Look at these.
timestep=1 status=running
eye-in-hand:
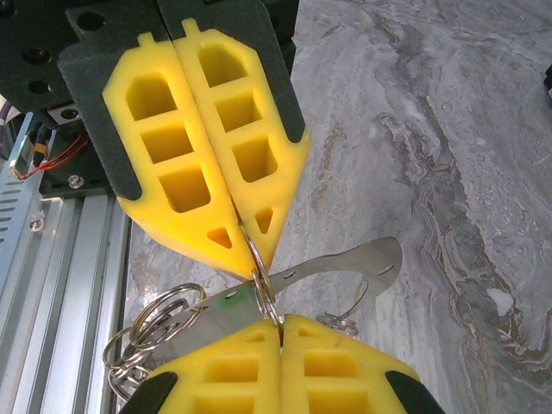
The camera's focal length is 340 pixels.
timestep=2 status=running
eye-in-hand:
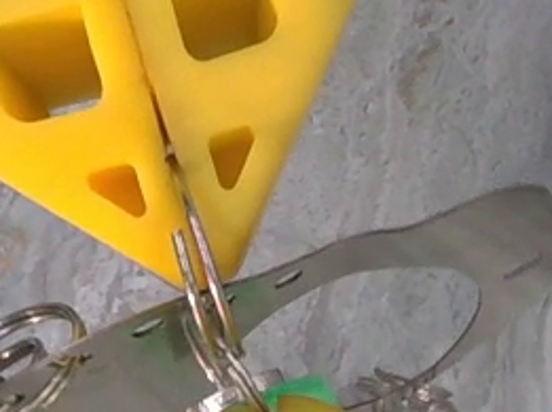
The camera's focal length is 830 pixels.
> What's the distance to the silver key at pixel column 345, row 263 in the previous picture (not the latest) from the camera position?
Looks like 27.8 cm.
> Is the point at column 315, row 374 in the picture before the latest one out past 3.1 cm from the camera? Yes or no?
yes
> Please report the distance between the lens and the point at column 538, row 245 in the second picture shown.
Roughly 28.0 cm from the viewpoint.
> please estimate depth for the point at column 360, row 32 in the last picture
It's roughly 32.3 cm from the lens.
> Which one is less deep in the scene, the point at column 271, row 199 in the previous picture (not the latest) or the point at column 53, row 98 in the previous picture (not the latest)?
Looks like the point at column 271, row 199 in the previous picture (not the latest).
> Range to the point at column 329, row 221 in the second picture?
Its depth is about 28.8 cm.
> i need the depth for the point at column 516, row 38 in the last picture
32.2 cm, roughly.
